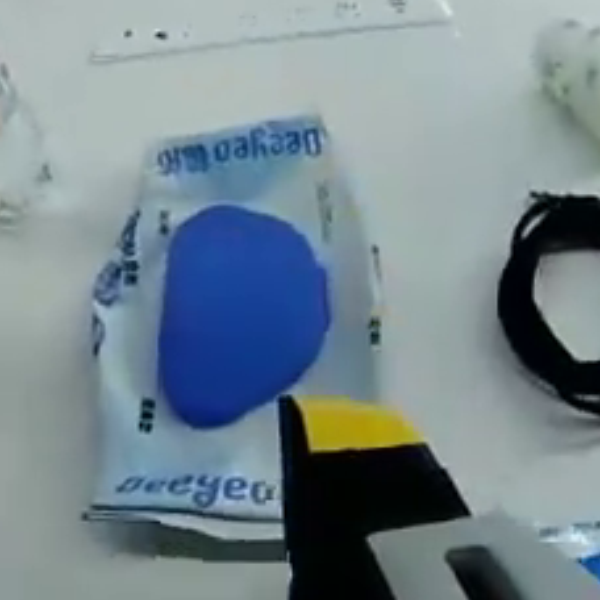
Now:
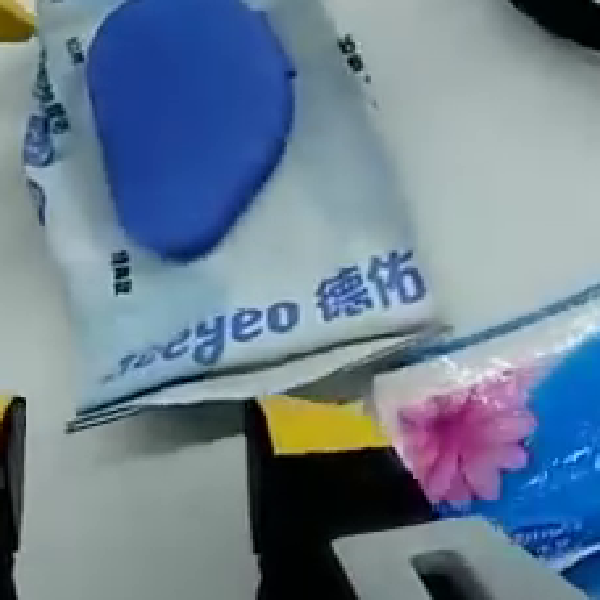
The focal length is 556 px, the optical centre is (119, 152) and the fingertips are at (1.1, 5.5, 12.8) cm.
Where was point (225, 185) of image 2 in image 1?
[248, 385]
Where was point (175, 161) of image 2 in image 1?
[216, 351]
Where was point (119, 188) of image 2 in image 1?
[165, 351]
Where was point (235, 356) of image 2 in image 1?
[224, 507]
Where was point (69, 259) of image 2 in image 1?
[109, 387]
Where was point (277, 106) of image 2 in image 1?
[307, 345]
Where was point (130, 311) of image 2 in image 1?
[146, 447]
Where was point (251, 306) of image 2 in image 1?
[242, 477]
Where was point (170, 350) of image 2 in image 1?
[174, 486]
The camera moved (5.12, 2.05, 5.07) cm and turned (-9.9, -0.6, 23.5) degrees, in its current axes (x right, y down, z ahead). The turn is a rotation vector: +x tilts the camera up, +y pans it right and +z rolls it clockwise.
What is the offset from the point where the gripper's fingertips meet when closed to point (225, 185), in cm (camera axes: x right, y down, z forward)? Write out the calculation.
Same point in image 1: (248, 385)
Lens distortion: too large to triangulate
Depth ≈ 17.8 cm
Right of the camera = (x - centre x) · depth / focal length = (225 - 119) · 17.8 / 556 = 3.4 cm
Down from the camera = (y - centre y) · depth / focal length = (185 - 152) · 17.8 / 556 = 1.1 cm
Offset = (right, down, depth) - fingertips = (3.4, 1.1, 17.8) - (1.1, 5.5, 12.8) = (2.3, -4.4, 5.0) cm
Would the fingertips close on that exact spot? no
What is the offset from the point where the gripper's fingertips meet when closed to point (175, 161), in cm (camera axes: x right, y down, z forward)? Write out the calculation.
Same point in image 1: (216, 351)
Lens distortion: too large to triangulate
Depth ≈ 19.1 cm
Right of the camera = (x - centre x) · depth / focal length = (175 - 119) · 19.1 / 556 = 1.9 cm
Down from the camera = (y - centre y) · depth / focal length = (161 - 152) · 19.1 / 556 = 0.3 cm
Offset = (right, down, depth) - fingertips = (1.9, 0.3, 19.1) - (1.1, 5.5, 12.8) = (0.8, -5.2, 6.3) cm
Would the fingertips close on that exact spot? no
